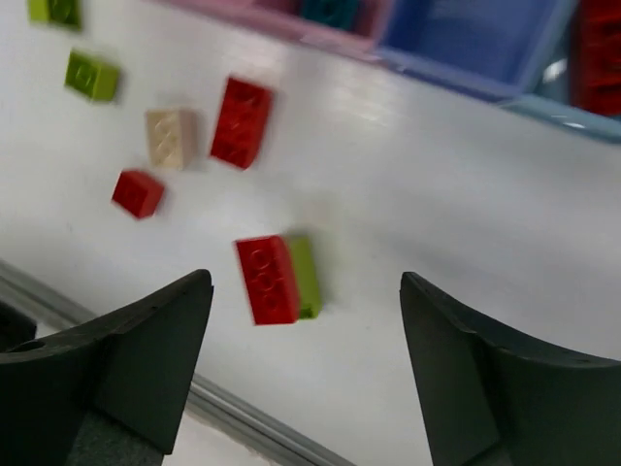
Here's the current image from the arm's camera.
Reading the photo right to left like a line of Arabic text, do you come to the small yellow-green plastic brick @ [91, 77] before or after the photo's centre?
Answer:
after
If the small yellow-green plastic brick @ [91, 77] is the target, is a leftward correction in the camera view the wrong move?
Answer:
no
To slide the blue bin @ [483, 49] toward the centre of the photo, which side of it should you push on, right or left?
Answer:
right
A hand reaching in from which edge of the photo is more likely to knock the blue bin @ [483, 49], left or right?
Answer:
right
